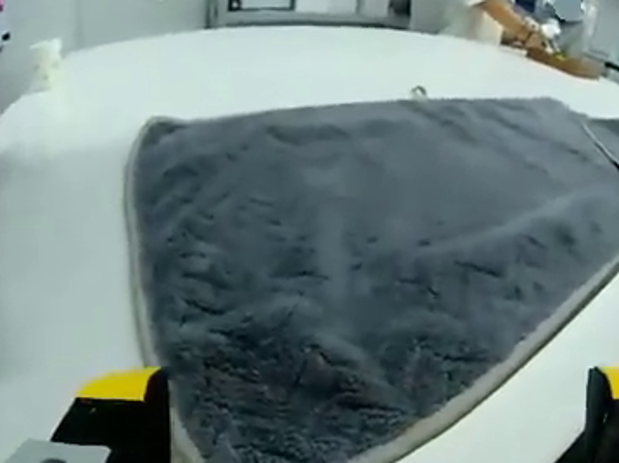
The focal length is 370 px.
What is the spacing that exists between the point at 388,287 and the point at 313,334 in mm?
48

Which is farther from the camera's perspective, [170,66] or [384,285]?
[170,66]

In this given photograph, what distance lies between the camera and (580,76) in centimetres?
105.3

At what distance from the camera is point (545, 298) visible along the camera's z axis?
0.176 meters

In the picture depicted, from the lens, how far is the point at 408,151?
31.5cm

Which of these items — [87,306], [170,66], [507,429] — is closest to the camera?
[507,429]

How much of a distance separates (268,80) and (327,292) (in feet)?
1.325

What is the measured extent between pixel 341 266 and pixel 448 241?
0.239ft

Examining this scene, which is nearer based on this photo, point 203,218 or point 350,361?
point 350,361

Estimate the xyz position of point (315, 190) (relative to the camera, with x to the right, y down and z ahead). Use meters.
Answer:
(0.004, -0.028, 0.252)

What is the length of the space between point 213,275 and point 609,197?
0.359 meters

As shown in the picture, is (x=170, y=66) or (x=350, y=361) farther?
(x=170, y=66)

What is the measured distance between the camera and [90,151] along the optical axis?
1.005 feet

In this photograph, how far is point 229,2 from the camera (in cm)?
208.5

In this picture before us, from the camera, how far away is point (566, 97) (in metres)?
0.657

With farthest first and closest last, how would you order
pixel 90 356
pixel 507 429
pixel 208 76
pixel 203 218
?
pixel 208 76 > pixel 203 218 > pixel 90 356 > pixel 507 429

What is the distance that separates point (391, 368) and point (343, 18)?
2612 millimetres

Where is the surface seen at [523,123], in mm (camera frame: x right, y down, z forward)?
(285, -147, 420)

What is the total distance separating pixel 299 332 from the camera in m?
0.159

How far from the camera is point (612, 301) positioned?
175 millimetres

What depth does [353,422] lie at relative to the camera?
127 mm

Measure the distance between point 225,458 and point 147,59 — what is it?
0.728m

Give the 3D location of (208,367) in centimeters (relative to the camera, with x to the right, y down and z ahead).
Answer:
(-4.4, 5.7, 14.4)
